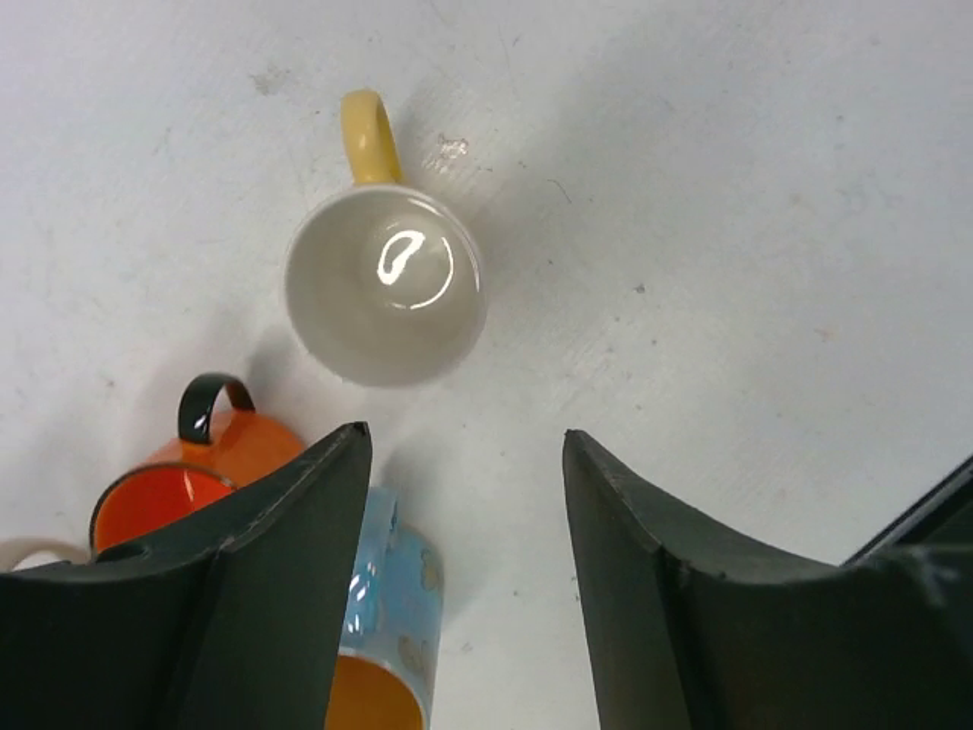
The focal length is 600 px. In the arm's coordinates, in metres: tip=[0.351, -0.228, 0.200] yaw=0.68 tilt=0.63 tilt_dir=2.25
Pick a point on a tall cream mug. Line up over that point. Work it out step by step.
Tall cream mug: at (383, 288)
Going straight down, the gripper lands at: (473, 358)
Gap right in the picture: about -0.053 m
Gap up in the picture: about 0.016 m
Picture right, in the arm's axes = (cos(yaw), sin(yaw)) = (cos(0.68), sin(0.68)) = (0.778, 0.629)
Picture up, in the arm's axes = (-sin(yaw), cos(yaw)) = (-0.629, 0.778)
Move = gap right * picture right + gap up * picture up = -0.053 * (0.778, 0.629) + 0.016 * (-0.629, 0.778) = (-0.051, -0.021) m
Goal = tip + move = (0.351, -0.228) + (-0.051, -0.021) = (0.300, -0.249) m
Length of the move = sqrt((-0.051)^2 + (-0.021)^2) = 0.055 m
Lined up before moving (within 0.02 m)? 0.055 >= 0.02, so no
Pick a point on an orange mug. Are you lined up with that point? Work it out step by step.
Orange mug: at (224, 449)
Going straight down, the gripper lands at: (473, 358)
Gap right in the picture: about -0.122 m
Gap up in the picture: about -0.053 m
Picture right, in the arm's axes = (cos(yaw), sin(yaw)) = (cos(0.68), sin(0.68)) = (0.778, 0.629)
Picture up, in the arm's axes = (-sin(yaw), cos(yaw)) = (-0.629, 0.778)
Move = gap right * picture right + gap up * picture up = -0.122 * (0.778, 0.629) + (-0.053) * (-0.629, 0.778) = (-0.062, -0.118) m
Goal = tip + move = (0.351, -0.228) + (-0.062, -0.118) = (0.289, -0.346) m
Length of the move = sqrt((-0.062)^2 + (-0.118)^2) = 0.133 m
Lined up (within 0.02 m)? 0.133 >= 0.02, so no
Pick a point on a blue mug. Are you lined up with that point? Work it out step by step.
Blue mug: at (376, 645)
Going straight down, the gripper lands at: (473, 358)
Gap right in the picture: about -0.045 m
Gap up in the picture: about -0.130 m
Picture right, in the arm's axes = (cos(yaw), sin(yaw)) = (cos(0.68), sin(0.68)) = (0.778, 0.629)
Picture up, in the arm's axes = (-sin(yaw), cos(yaw)) = (-0.629, 0.778)
Move = gap right * picture right + gap up * picture up = -0.045 * (0.778, 0.629) + (-0.130) * (-0.629, 0.778) = (0.047, -0.129) m
Goal = tip + move = (0.351, -0.228) + (0.047, -0.129) = (0.398, -0.357) m
Length of the move = sqrt(0.047^2 + (-0.129)^2) = 0.137 m
Lined up (within 0.02 m)? 0.137 >= 0.02, so no
